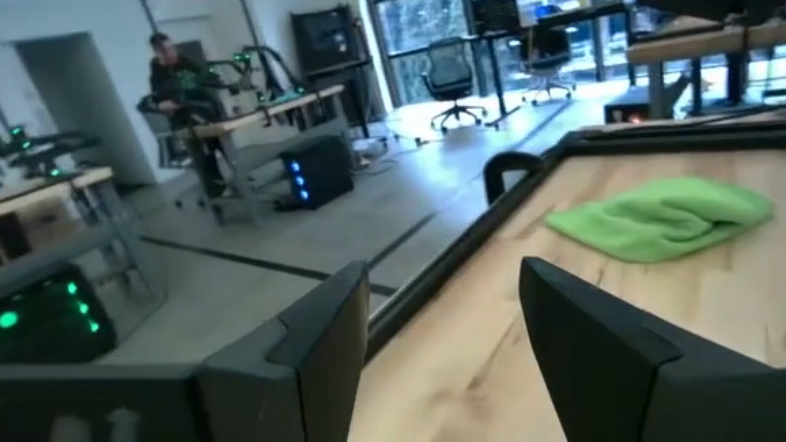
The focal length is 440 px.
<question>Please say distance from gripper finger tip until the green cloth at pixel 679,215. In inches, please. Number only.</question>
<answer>15.6</answer>
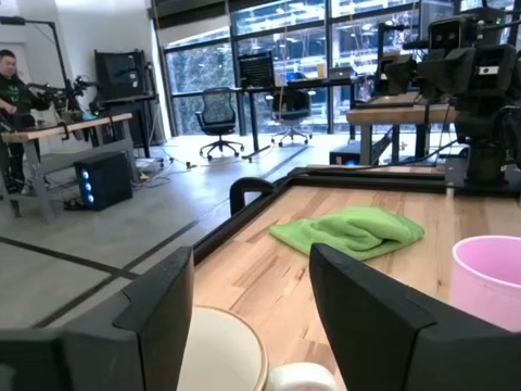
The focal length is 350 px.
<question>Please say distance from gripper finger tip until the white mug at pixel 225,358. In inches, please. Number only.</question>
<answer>3.9</answer>
